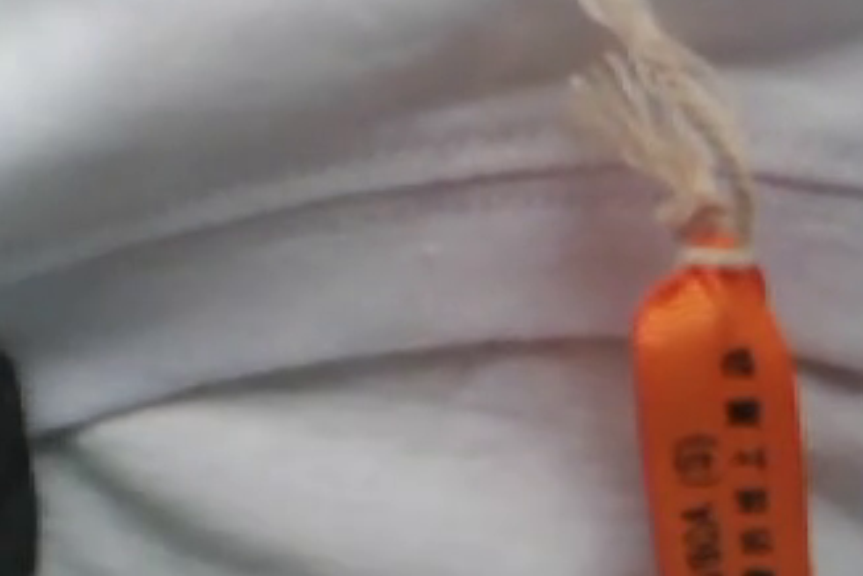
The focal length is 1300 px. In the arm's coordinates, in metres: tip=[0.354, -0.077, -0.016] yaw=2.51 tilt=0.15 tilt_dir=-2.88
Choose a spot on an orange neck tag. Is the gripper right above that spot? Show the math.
Orange neck tag: pixel (727, 479)
Where the gripper would land: (529, 413)
Error right in the picture ≈ 0.016 m
Error up in the picture ≈ 0.000 m
Picture right, in the arm's axes = (cos(yaw), sin(yaw)) = (cos(2.51), sin(2.51)) = (-0.807, 0.590)
Picture up, in the arm's axes = (-sin(yaw), cos(yaw)) = (-0.590, -0.807)
Move = error right × picture right + error up × picture up = 0.016 × (-0.807, 0.590) + 0.000 × (-0.590, -0.807) = (-0.013, 0.009) m
Goal = tip + move = (0.354, -0.077) + (-0.013, 0.009) = (0.341, -0.068) m
Distance to move = √((-0.013)² + 0.009²) = 0.016 m
Lined up (within 0.02 m)? 0.016 < 0.02, so yes
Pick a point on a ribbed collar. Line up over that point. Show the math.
Ribbed collar: pixel (341, 315)
Where the gripper would land: (529, 413)
Error right in the picture ≈ -0.018 m
Error up in the picture ≈ 0.011 m
Picture right, in the arm's axes = (cos(yaw), sin(yaw)) = (cos(2.51), sin(2.51)) = (-0.807, 0.590)
Picture up, in the arm's axes = (-sin(yaw), cos(yaw)) = (-0.590, -0.807)
Move = error right × picture right + error up × picture up = -0.018 × (-0.807, 0.590) + 0.011 × (-0.590, -0.807) = (0.008, -0.019) m
Goal = tip + move = (0.354, -0.077) + (0.008, -0.019) = (0.362, -0.096) m
Distance to move = √(0.008² + (-0.019)²) = 0.021 m
Already lined up (within 0.02 m)? 0.021 ≥ 0.02, so no
